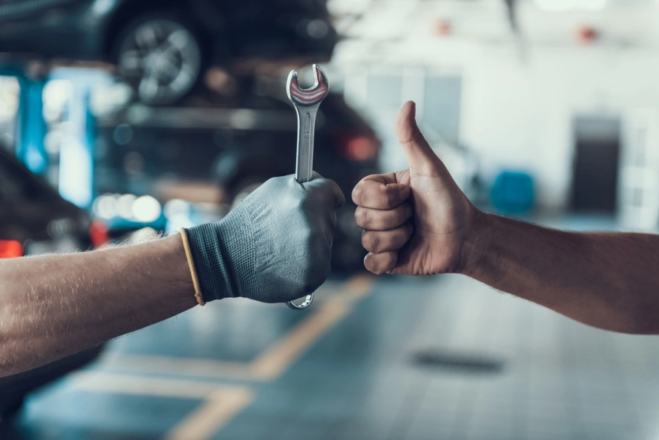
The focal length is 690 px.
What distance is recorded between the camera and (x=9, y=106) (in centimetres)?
643

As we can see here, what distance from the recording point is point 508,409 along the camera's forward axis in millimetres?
3336

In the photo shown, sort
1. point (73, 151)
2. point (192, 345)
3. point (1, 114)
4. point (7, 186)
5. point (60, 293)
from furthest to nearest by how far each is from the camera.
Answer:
point (1, 114), point (73, 151), point (192, 345), point (7, 186), point (60, 293)

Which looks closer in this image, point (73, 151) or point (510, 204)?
point (73, 151)

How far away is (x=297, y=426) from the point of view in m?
3.11

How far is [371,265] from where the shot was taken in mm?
1349

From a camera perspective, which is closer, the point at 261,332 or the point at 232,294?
the point at 232,294

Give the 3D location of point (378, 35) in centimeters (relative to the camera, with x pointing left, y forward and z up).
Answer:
(-51, 706, 190)

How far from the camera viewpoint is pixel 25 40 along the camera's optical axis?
5.00m

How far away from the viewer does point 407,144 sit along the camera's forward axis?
1.29 meters

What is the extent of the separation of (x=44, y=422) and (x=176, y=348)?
4.05ft

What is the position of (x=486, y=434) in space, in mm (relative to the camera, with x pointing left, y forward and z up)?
(-697, 3041, -951)

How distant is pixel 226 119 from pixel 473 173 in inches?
341

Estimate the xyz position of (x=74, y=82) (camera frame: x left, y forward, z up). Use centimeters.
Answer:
(221, 594, 120)

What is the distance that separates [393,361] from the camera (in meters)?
4.03

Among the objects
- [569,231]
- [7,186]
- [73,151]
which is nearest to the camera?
[569,231]

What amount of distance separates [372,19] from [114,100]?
281 centimetres

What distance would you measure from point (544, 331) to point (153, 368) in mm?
2718

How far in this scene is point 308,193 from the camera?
1146mm

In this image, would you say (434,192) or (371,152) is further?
(371,152)

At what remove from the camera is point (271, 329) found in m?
4.75

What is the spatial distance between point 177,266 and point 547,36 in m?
14.0

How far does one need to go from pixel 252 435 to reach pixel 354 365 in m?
1.07
